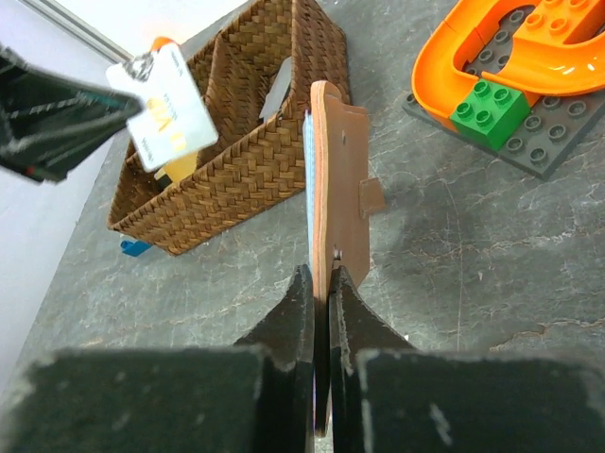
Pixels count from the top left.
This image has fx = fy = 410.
Going straight from the surface at (145, 107) to the surface at (355, 260) covers 0.217m.
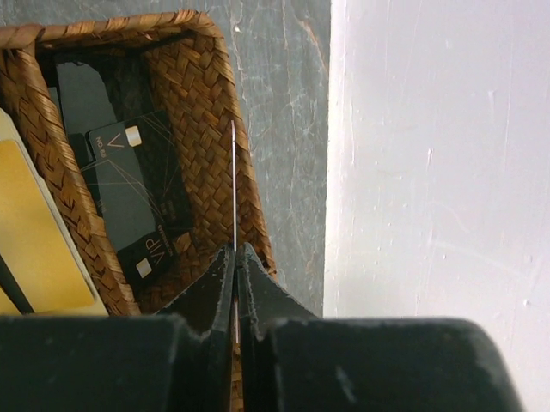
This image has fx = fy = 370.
Going straight from the surface at (48, 265) to the surface at (363, 263) covers 0.360m.
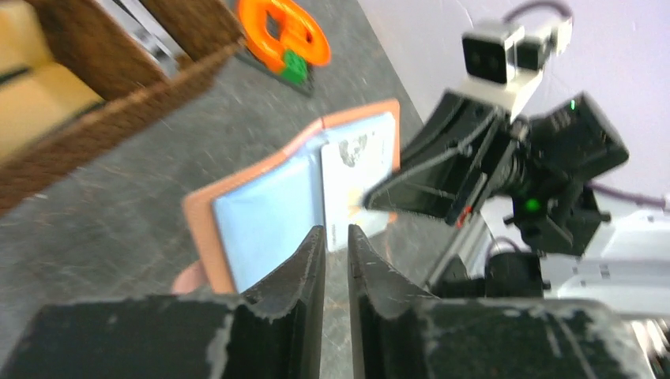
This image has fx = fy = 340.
Going straight from the surface at (649, 70) to the surface at (341, 316) covers 0.611m.
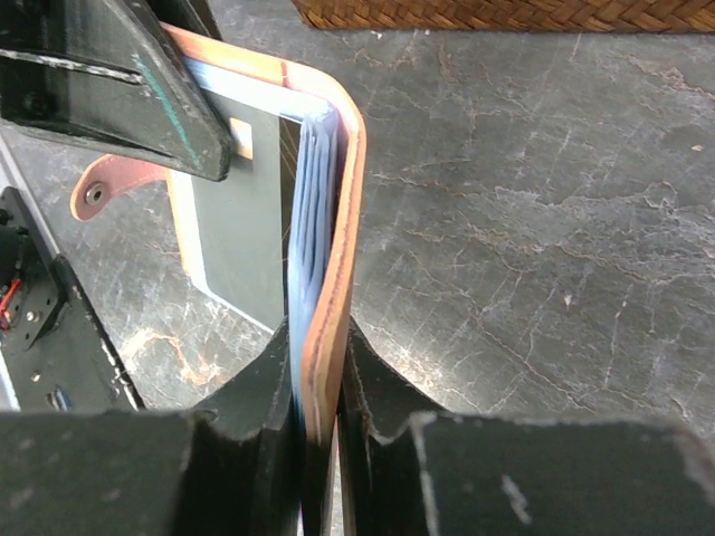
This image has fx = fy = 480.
Going straight from the surface at (87, 155) to the surface at (418, 468) covers 0.492m.
